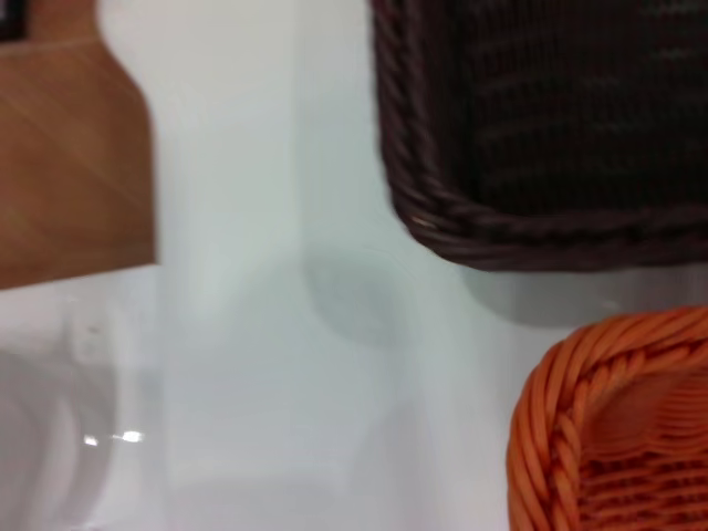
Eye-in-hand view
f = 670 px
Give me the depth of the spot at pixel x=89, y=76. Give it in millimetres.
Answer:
The depth is 1157 millimetres.
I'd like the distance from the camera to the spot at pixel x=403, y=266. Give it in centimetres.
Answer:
It's 27.8 centimetres away.
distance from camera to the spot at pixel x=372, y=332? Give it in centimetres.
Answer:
Approximately 27.2 centimetres.
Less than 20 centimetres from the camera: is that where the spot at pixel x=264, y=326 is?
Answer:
No
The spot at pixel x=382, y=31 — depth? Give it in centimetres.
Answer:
It's 19.7 centimetres away.
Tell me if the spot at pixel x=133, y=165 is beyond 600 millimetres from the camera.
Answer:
Yes
